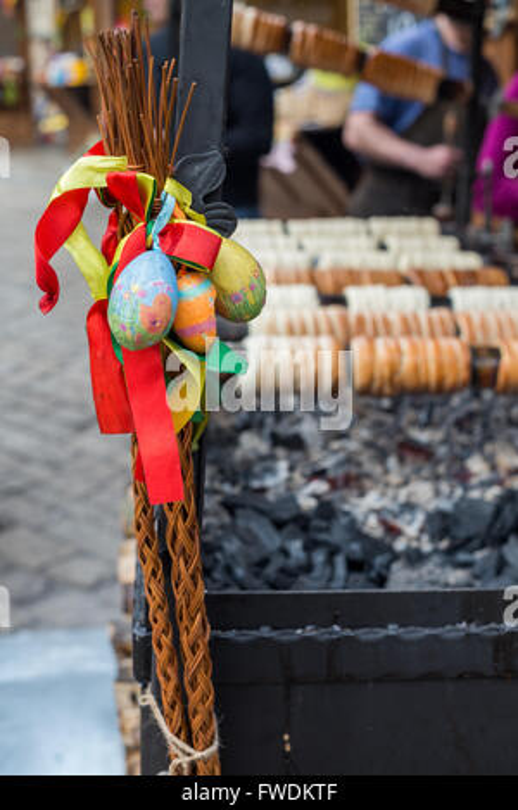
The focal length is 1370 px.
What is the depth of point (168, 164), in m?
0.939
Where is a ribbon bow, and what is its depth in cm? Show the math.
Location: (114, 365)
Edge pixels: (101, 144), (166, 499)
Apparent span = √((166 − 101)² + (499 − 144)²) = 361 px
True span ≈ 24.0 cm
Distance = focal length × true span ÷ apparent span = 1370 × 24.0 ÷ 361 = 91.1 cm
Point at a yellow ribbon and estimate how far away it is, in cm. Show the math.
Location: (80, 235)
Edge pixels: (88, 158), (92, 296)
Apparent span = √((92 − 88)² + (296 − 158)²) = 138 px
True span ≈ 9.3 cm
Distance = focal length × true span ÷ apparent span = 1370 × 9.3 ÷ 138 = 92.3 cm
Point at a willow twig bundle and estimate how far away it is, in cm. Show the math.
Location: (156, 158)
Edge pixels: (135, 12), (202, 774)
Apparent span = √((202 − 135)² + (774 − 12)²) = 765 px
True span ≈ 52.0 cm
Distance = focal length × true span ÷ apparent span = 1370 × 52.0 ÷ 765 = 93.1 cm
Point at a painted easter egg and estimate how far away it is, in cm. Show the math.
Location: (144, 301)
Edge pixels: (130, 349), (157, 251)
Apparent span = √((157 − 130)² + (349 − 251)²) = 102 px
True span ≈ 6.5 cm
Distance = focal length × true span ÷ apparent span = 1370 × 6.5 ÷ 102 = 87.3 cm
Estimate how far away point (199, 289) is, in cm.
90.4
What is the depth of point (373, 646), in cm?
110.6
